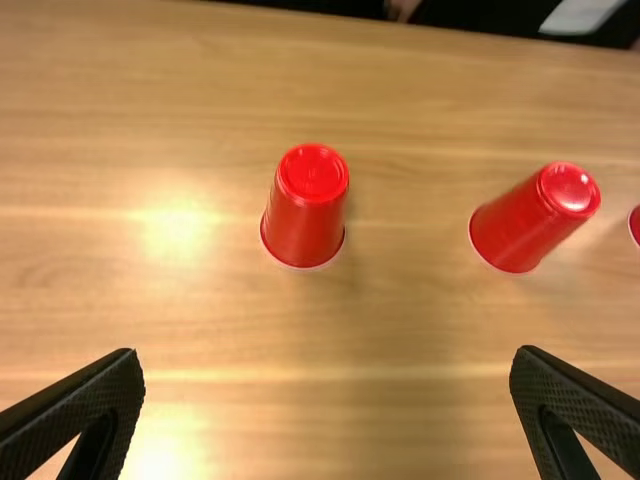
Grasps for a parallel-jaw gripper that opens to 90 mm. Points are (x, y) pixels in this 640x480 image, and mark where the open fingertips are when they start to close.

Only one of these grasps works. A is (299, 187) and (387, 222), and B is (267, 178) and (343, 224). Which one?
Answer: B

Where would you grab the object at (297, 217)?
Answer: [[261, 189], [353, 211]]

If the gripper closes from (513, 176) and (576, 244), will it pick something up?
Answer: Yes

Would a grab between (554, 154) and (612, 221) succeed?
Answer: No

